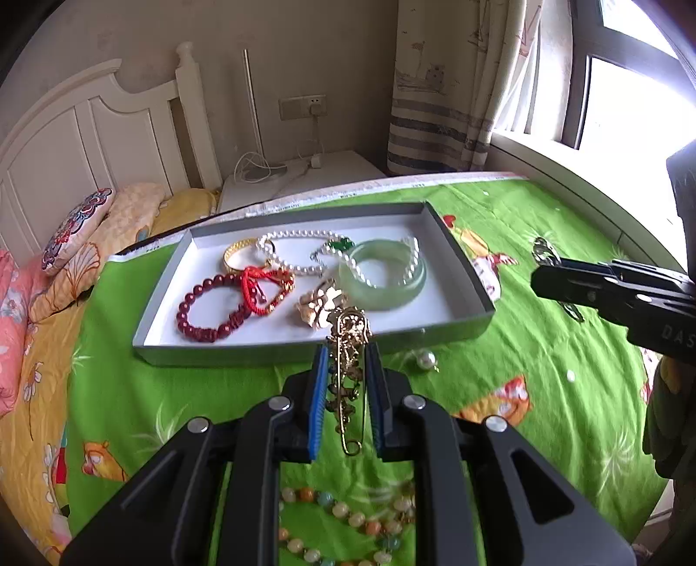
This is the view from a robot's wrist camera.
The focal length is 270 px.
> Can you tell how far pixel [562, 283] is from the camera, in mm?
110 millimetres
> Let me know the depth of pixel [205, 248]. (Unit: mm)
291 millimetres
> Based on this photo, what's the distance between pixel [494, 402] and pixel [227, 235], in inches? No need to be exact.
12 inches
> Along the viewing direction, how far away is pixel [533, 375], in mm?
169 millimetres
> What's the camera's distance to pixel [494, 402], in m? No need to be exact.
0.16 metres
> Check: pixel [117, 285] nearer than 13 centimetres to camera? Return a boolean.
False
